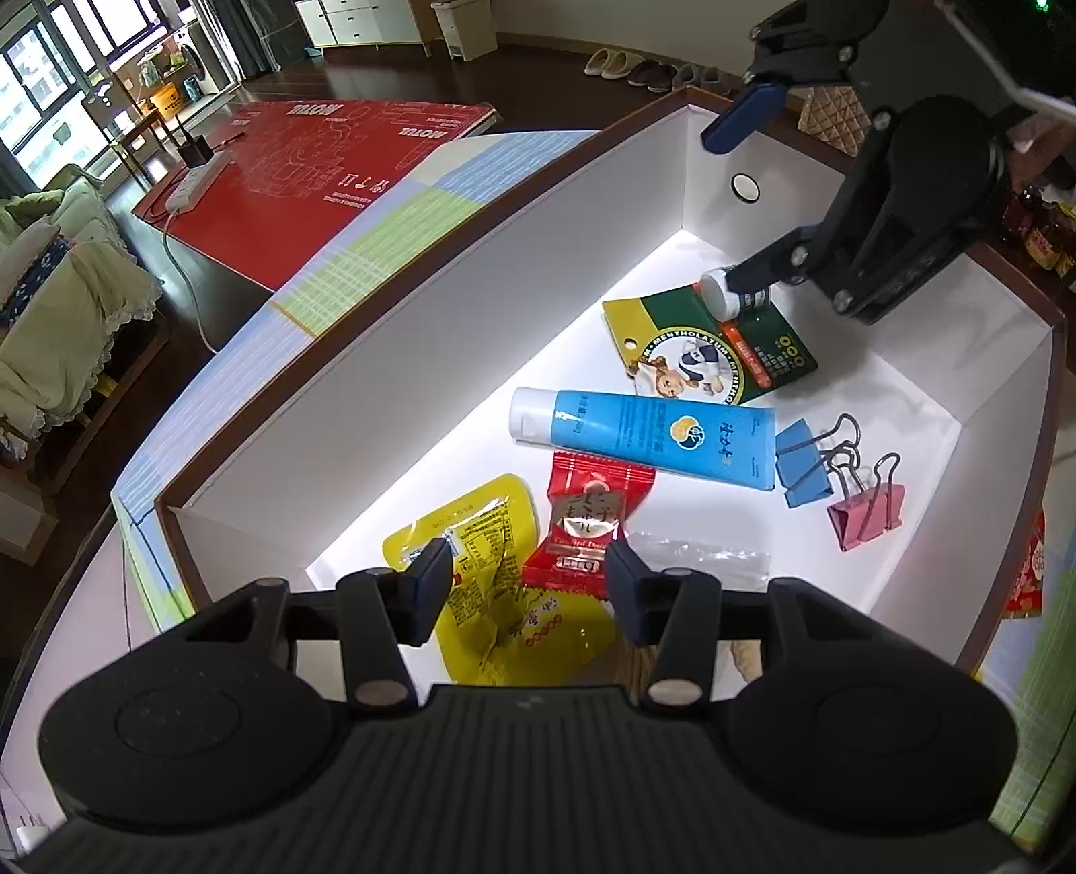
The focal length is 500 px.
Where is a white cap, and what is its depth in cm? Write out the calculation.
Location: (532, 415)
Edge pixels: (528, 441), (535, 389)
Size in pixels = √((535 - 528)² + (441 - 389)²) = 52 px
True size ≈ 2.7 cm
Distance = focal length × true size / size in pixels = 500 × 2.7 / 52 = 26.0 cm
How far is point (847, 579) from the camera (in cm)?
21.0
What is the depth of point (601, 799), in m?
0.041
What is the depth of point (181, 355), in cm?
140.6
